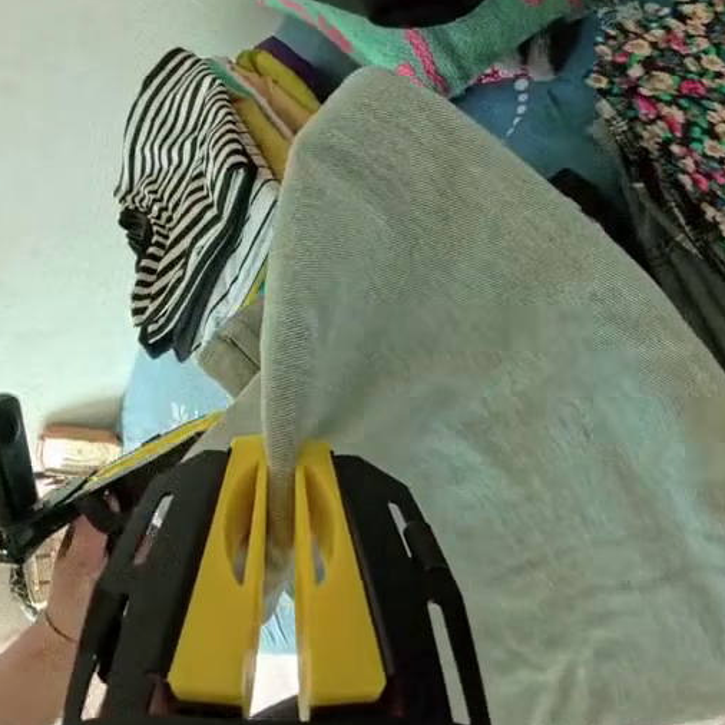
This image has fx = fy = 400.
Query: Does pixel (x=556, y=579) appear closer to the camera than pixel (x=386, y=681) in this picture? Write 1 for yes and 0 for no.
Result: 0
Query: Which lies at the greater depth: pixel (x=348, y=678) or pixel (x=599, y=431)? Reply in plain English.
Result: Pixel (x=599, y=431).
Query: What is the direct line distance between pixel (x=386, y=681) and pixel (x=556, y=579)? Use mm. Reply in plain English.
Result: ~221 mm
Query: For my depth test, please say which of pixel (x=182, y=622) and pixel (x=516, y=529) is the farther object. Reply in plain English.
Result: Pixel (x=516, y=529) is farther.
